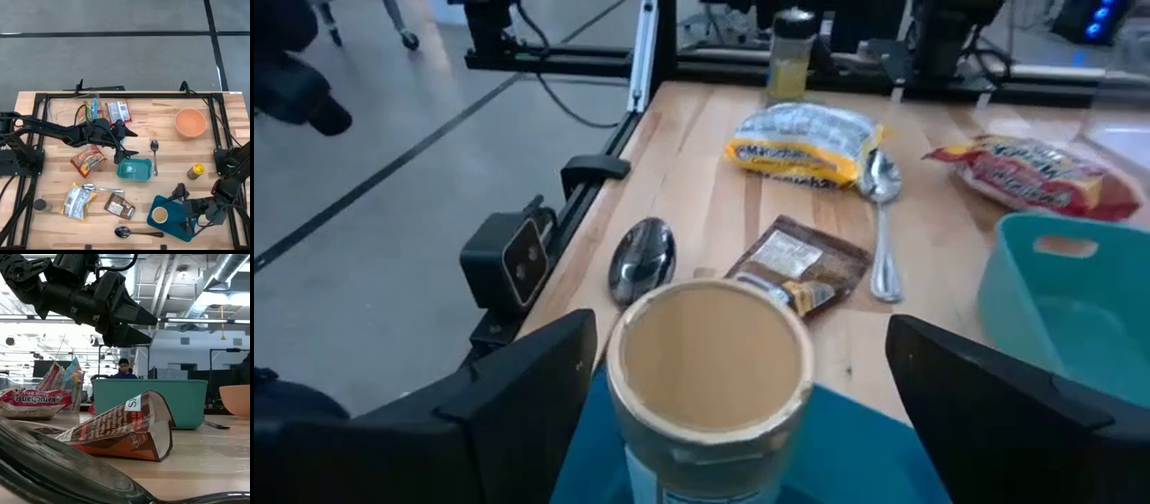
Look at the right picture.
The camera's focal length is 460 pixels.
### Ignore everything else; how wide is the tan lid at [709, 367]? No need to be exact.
6 centimeters

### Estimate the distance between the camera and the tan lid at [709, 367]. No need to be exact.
13 centimeters

